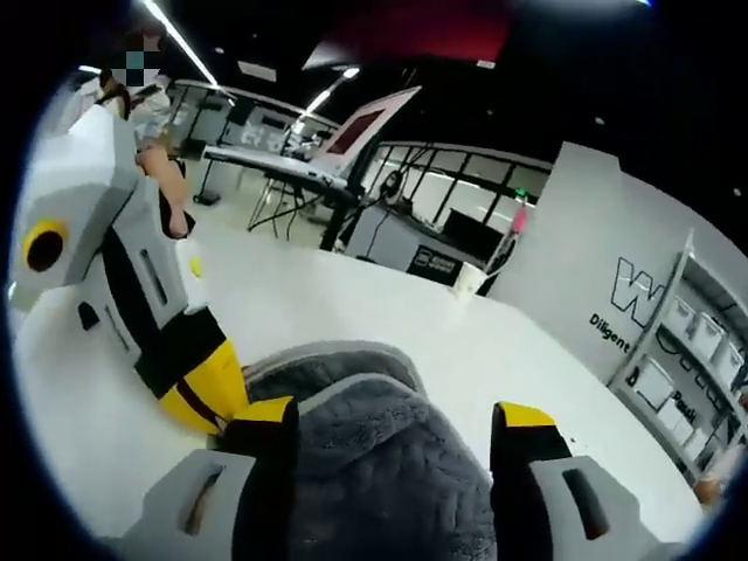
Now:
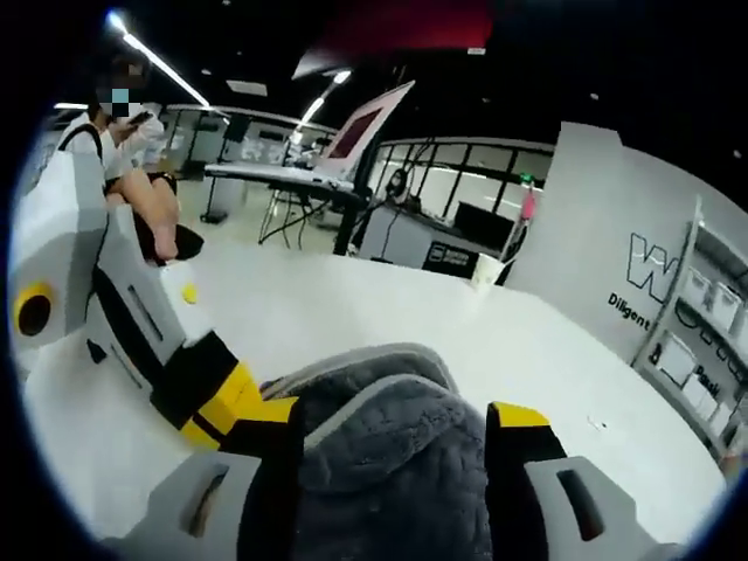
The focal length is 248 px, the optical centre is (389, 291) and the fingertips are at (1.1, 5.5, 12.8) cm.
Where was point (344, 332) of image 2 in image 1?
[322, 325]
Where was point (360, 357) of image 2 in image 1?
[331, 349]
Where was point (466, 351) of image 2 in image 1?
[441, 357]
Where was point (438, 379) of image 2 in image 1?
[407, 380]
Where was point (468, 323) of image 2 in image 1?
[447, 330]
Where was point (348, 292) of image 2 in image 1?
[332, 288]
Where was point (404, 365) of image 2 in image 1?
[375, 364]
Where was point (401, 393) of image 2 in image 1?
[369, 390]
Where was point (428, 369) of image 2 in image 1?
[397, 370]
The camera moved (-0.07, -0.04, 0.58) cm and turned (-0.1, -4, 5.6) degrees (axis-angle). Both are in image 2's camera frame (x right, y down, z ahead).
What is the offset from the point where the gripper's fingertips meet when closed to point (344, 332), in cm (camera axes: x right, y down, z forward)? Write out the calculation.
Match in image 1: (322, 325)
Lens distortion: small
Corrected for the turn = (322, 325) rotated by (0.1, 4, -5.6) degrees = (344, 329)
Parallax in y = 329 - 332 = -3 px, too small to triangulate
Depth ≈ 24.2 cm
Right of the camera ≈ -4.6 cm
Down from the camera ≈ 4.1 cm
Offset = (right, down, depth) - fingertips = (-4.6, 4.1, 24.2) - (1.1, 5.5, 12.8) = (-5.7, -1.4, 11.4) cm
Between the fingers? no
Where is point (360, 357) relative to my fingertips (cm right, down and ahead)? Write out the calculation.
Match in image 1: (331, 349)
Lens distortion: small
Corrected for the turn = (331, 349) rotated by (0.1, 4, -5.6) degrees = (355, 352)
Parallax in x = 355 - 360 = -5 px, too small to triangulate
Depth ≈ 14.7 cm
Right of the camera = (x - centre x) × depth / focal length = (360 - 389) × 14.7 / 248 = -1.7 cm
Down from the camera = (y - centre y) × depth / focal length = (357 - 291) × 14.7 / 248 = 3.9 cm
Offset = (right, down, depth) - fingertips = (-1.7, 3.9, 14.7) - (1.1, 5.5, 12.8) = (-2.8, -1.6, 1.9) cm
Between the fingers? no
